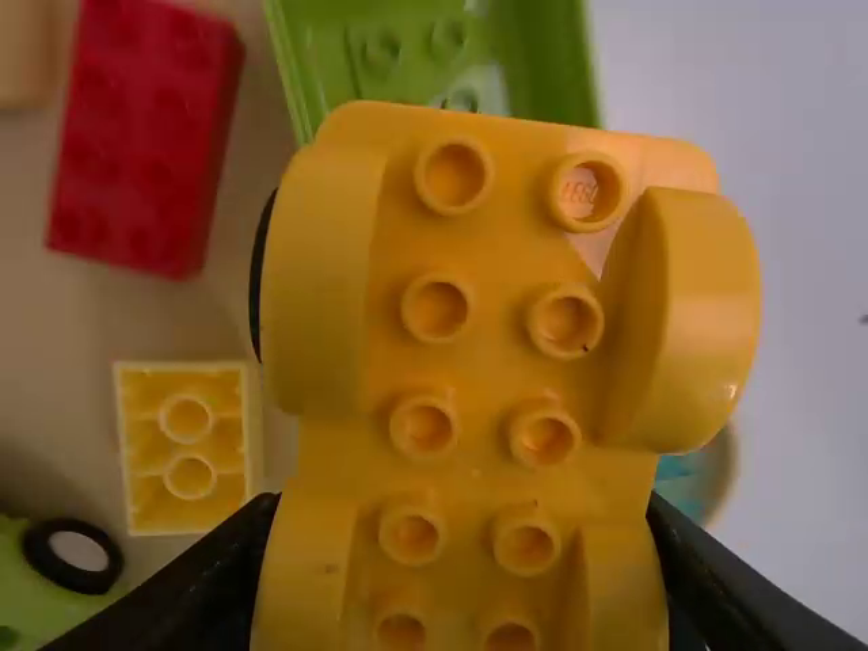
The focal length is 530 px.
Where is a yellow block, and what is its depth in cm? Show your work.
Position in the image: (450, 345)
Edges: (267, 375), (740, 385)
Apparent size = sqrt((740 - 267)^2 + (385 - 375)^2) = 473 px
Real size ≈ 5.9 cm
Depth = focal length * real size / apparent size = 530 * 5.9 / 473 = 6.6 cm
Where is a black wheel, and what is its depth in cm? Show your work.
Position in the image: (68, 549)
Edges: (26, 530), (118, 576)
Apparent size = sqrt((118 - 26)^2 + (576 - 530)^2) = 103 px
Real size ≈ 2.8 cm
Depth = focal length * real size / apparent size = 530 * 2.8 / 103 = 14.4 cm
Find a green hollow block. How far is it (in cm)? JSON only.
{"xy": [498, 57], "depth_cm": 13.5}
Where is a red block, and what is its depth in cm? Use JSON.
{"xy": [155, 67], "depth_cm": 12.4}
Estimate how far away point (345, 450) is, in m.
0.074
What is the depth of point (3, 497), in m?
0.157
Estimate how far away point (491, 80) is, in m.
0.136
